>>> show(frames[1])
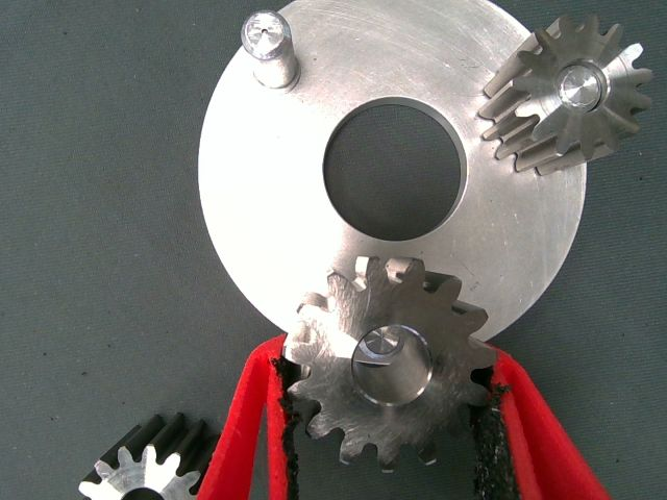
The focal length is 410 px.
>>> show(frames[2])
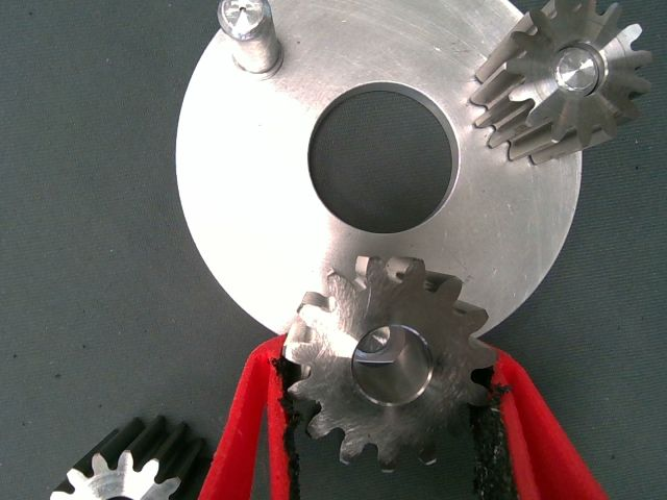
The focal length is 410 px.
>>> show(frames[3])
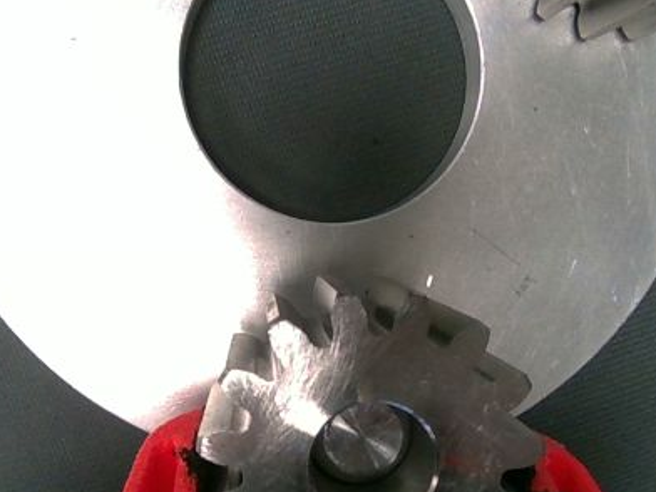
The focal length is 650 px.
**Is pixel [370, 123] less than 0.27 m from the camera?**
Yes.

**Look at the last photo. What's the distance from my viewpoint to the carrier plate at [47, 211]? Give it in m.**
0.102 m.

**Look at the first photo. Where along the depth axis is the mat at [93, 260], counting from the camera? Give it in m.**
0.144 m.

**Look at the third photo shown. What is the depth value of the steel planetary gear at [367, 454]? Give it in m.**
0.079 m.

